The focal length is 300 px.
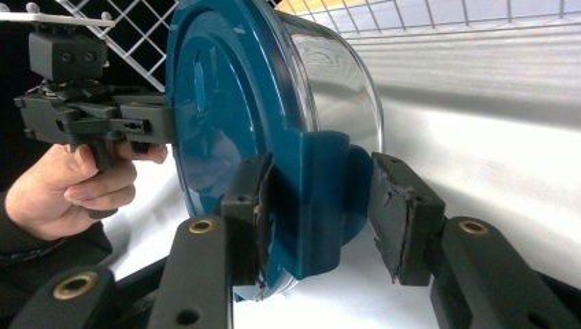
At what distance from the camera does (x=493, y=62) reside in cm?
18.1

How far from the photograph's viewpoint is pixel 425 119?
0.608ft

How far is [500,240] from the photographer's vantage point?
0.06 meters

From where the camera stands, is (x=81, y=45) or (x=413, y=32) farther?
(x=413, y=32)

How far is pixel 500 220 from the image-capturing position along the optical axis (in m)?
0.13

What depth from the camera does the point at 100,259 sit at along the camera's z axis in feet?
1.06

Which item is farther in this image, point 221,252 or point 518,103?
point 518,103

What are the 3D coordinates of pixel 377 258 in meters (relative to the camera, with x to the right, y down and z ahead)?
(0.049, 0.053, 0.166)

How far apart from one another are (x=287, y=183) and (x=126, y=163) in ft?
0.72

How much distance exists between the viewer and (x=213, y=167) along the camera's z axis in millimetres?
168

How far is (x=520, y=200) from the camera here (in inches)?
5.15

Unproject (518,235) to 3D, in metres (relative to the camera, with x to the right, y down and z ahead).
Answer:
(0.096, 0.030, 0.124)

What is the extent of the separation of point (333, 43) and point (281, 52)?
0.05m

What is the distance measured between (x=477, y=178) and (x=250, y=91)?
4.72 inches

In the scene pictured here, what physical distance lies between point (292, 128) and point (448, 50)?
7.06 inches

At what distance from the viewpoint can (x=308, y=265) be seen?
93 millimetres

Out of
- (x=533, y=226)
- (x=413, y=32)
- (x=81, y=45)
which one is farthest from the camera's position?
(x=413, y=32)
